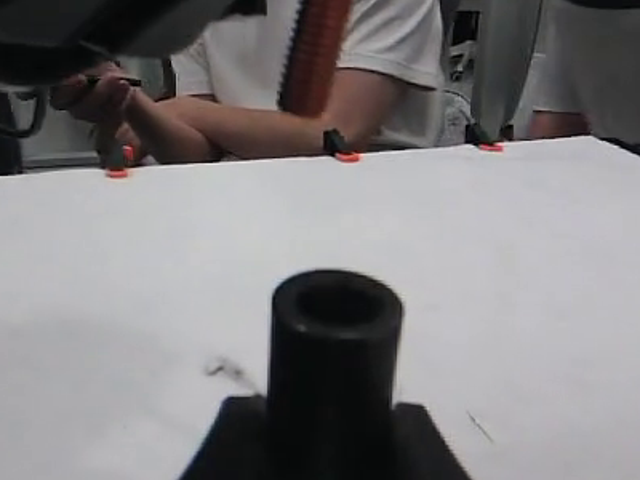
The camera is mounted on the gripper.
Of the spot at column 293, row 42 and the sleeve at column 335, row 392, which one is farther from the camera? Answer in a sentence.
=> Out of the sleeve at column 335, row 392 and the spot at column 293, row 42, the one further from the camera is the spot at column 293, row 42.
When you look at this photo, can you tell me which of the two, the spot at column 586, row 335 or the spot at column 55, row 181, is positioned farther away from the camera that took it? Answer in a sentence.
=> Seen from the camera, of the spot at column 586, row 335 and the spot at column 55, row 181 the further one is the spot at column 55, row 181.
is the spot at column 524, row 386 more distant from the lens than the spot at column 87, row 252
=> no
